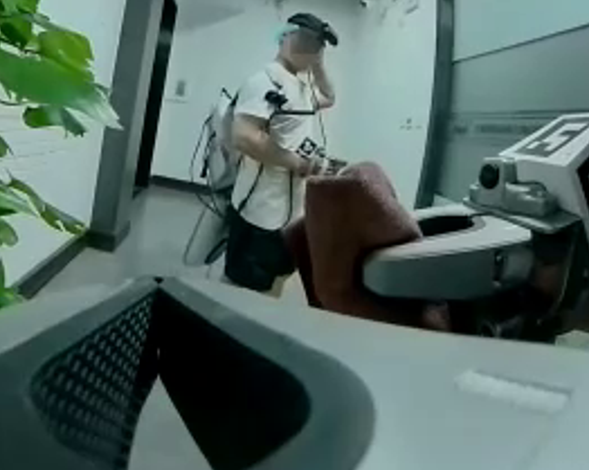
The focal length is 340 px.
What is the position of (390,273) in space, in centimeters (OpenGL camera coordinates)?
(5.2, -2.2, -20.4)

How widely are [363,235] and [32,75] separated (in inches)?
14.16

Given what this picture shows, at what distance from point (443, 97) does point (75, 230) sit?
2.882 meters

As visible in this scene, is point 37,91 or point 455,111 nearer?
point 37,91

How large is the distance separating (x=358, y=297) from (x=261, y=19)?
451.4cm

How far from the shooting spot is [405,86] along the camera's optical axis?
3.171 metres

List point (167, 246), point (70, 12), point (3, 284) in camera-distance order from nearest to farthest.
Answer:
point (3, 284), point (70, 12), point (167, 246)

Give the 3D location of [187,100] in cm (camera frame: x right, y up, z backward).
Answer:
(-128.5, 167.6, -393.2)

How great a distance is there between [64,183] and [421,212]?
1.851m

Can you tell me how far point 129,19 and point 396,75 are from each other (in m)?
2.644

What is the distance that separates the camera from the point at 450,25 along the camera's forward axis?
2572 millimetres

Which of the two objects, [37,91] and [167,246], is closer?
[37,91]

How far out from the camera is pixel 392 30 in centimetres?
333.0

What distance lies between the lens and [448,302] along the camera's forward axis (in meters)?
0.230

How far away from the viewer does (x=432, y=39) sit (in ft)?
8.935

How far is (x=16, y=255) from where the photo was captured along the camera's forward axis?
1277 mm

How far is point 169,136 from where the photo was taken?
4.033 m

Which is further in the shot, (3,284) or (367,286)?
(3,284)

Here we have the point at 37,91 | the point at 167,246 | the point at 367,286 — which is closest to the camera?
the point at 367,286

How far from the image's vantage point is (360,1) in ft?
12.366

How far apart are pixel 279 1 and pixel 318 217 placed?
460.8cm

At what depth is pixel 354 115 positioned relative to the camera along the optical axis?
4.242 metres

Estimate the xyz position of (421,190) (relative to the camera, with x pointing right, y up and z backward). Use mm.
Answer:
(1042, 324, -2942)
